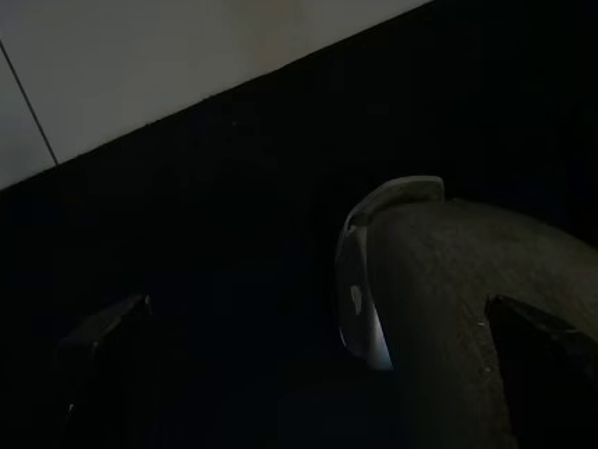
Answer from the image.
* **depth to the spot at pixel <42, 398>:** 7.3cm
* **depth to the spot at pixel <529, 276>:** 14.1cm
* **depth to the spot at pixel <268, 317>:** 52.0cm
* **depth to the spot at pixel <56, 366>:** 7.9cm
